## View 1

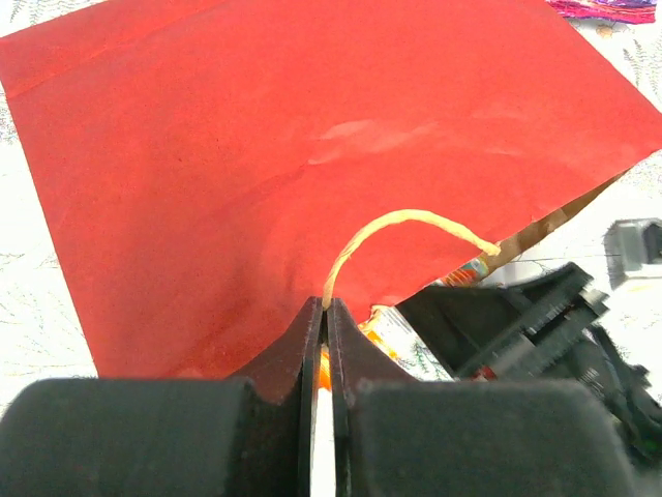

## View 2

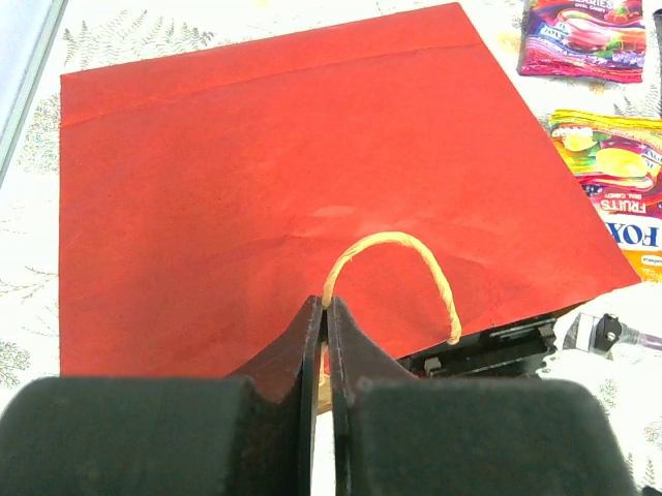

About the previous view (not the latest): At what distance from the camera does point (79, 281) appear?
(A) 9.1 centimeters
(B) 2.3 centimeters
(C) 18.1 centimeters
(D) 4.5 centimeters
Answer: (C) 18.1 centimeters
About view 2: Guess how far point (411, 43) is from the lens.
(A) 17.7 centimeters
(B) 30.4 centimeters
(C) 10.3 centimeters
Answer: (B) 30.4 centimeters
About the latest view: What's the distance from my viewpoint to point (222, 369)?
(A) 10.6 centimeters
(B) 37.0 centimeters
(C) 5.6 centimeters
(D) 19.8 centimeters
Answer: (D) 19.8 centimeters
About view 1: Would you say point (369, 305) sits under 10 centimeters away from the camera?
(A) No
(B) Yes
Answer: (A) No
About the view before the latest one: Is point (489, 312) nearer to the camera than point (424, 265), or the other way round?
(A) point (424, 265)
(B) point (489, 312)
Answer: (A) point (424, 265)
